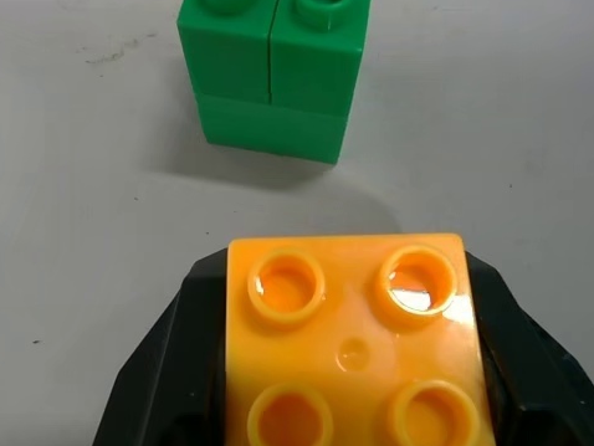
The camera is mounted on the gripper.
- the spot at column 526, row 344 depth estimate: 69 mm
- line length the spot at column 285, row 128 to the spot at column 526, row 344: 60 mm
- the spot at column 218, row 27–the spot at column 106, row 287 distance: 55 mm
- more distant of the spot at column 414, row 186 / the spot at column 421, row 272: the spot at column 414, row 186
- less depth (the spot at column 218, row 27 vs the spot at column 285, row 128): the spot at column 218, row 27
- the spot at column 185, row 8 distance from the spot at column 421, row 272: 58 mm
